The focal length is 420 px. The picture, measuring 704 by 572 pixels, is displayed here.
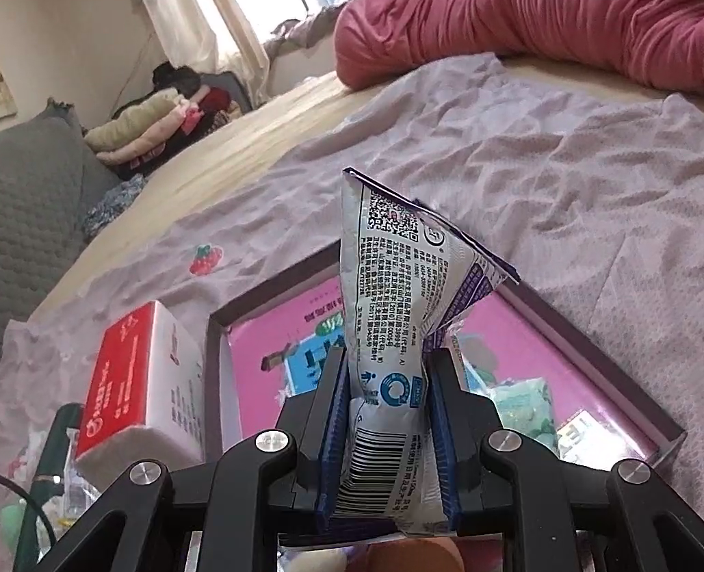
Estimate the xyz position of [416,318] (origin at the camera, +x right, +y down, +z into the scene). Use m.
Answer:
(0.016, 0.008, 0.105)

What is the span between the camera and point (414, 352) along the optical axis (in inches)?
4.00

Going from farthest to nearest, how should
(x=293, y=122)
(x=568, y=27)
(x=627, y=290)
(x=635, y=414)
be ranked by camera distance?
(x=293, y=122) > (x=568, y=27) > (x=627, y=290) > (x=635, y=414)

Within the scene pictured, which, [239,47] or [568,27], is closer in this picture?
[568,27]

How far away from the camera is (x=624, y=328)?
8.07 inches

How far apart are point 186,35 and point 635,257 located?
289.7 cm

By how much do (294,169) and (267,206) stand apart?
4.21 inches

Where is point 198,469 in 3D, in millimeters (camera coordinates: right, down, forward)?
(-32, 38, 78)

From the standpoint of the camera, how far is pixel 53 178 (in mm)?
1302

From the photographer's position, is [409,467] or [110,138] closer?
[409,467]

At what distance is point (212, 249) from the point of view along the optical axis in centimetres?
60.2

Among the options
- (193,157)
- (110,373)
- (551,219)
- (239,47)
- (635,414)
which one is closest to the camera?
(635,414)

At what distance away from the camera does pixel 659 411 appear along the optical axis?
0.144 metres

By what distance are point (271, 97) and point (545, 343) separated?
2830 mm

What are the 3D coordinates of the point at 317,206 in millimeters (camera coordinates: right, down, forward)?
(-45, -102, 543)

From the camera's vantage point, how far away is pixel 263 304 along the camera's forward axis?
0.392m

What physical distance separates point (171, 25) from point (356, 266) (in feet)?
9.655

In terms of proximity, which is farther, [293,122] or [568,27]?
[293,122]

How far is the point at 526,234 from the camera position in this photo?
31.9cm

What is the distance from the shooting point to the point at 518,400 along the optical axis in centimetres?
18.7

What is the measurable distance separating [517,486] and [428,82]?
715 mm

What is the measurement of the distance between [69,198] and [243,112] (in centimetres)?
143.0

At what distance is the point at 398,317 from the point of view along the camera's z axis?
0.342 feet
